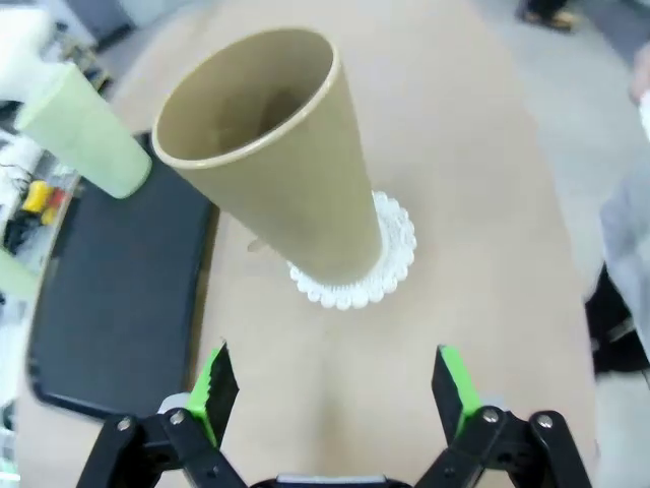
The point at (538, 113) lies at roughly 128.3cm from the camera.
The point at (499, 368) has a depth from the camera of 20.8cm.
Out of the point at (379, 259) and the point at (115, 155), closest to the camera is the point at (379, 259).
The distance between the camera and the point at (426, 21) comes out to 37.3cm.
Weighing the point at (296, 249) against the point at (466, 237) for camera distance, the nearer is the point at (296, 249).
